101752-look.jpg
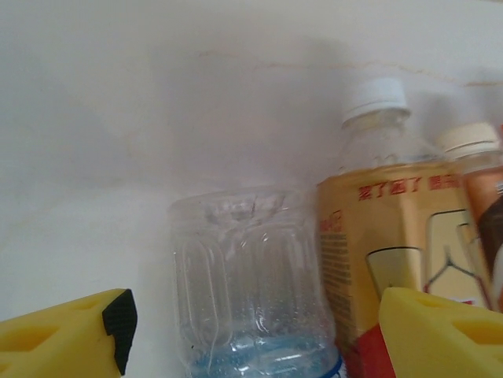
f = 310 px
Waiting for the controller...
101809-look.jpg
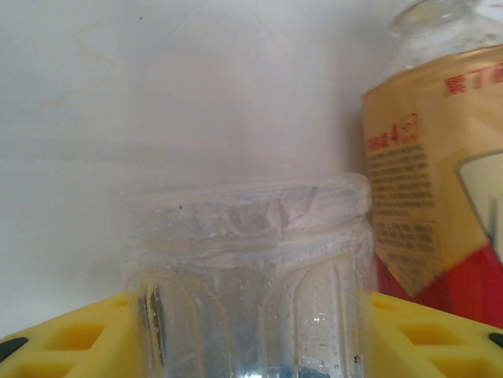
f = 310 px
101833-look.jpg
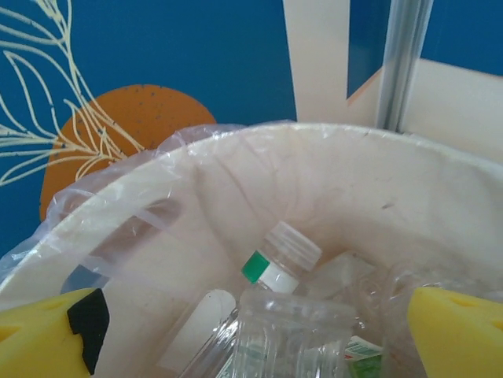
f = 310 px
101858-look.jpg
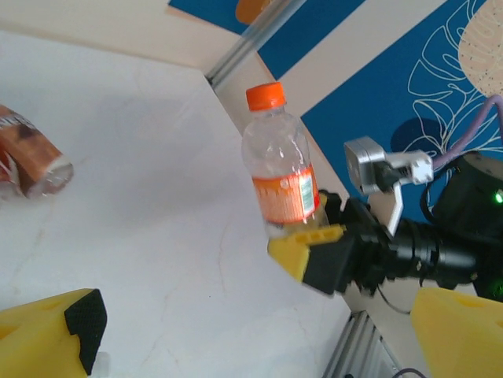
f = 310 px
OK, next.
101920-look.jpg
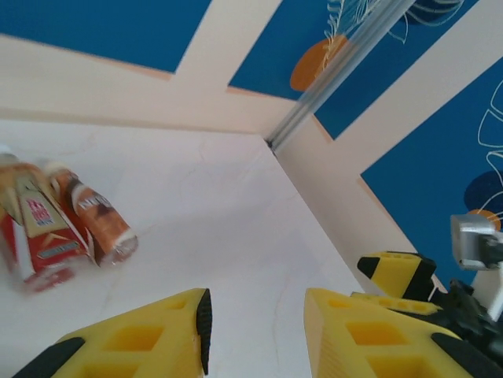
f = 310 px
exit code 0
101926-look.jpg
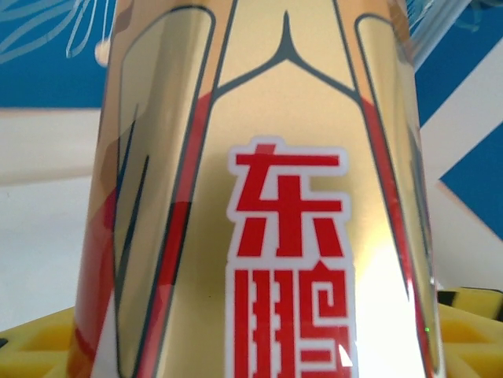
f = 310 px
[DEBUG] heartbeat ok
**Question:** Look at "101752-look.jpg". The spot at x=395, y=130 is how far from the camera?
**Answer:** 13.5 cm

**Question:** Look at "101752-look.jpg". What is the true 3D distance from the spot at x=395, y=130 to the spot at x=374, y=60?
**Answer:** 8.3 cm

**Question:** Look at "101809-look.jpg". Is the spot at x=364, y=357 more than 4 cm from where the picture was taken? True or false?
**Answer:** true

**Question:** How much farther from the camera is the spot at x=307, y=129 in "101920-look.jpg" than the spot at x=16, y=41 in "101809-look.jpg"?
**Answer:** 73.7 cm

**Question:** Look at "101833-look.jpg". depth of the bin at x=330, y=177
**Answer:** 19.7 cm

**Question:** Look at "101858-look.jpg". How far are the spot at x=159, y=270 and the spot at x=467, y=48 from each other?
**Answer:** 66.9 cm

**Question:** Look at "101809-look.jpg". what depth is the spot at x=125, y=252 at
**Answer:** 11.0 cm

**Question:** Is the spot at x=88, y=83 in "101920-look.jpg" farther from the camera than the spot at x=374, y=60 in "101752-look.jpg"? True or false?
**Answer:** true

